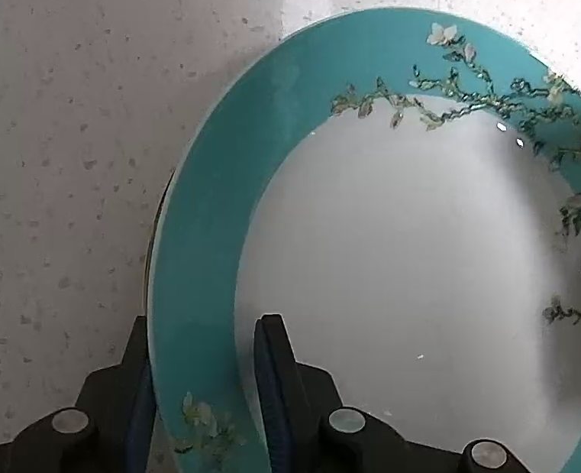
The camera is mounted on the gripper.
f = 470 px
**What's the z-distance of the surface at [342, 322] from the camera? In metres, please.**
0.151 m

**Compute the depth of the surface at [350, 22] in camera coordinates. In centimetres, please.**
13.9 cm

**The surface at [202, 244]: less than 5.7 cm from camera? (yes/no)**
No

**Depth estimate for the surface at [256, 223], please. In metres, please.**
0.147 m

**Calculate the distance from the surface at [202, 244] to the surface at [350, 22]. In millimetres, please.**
83 mm

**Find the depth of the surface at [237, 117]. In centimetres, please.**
12.5 cm

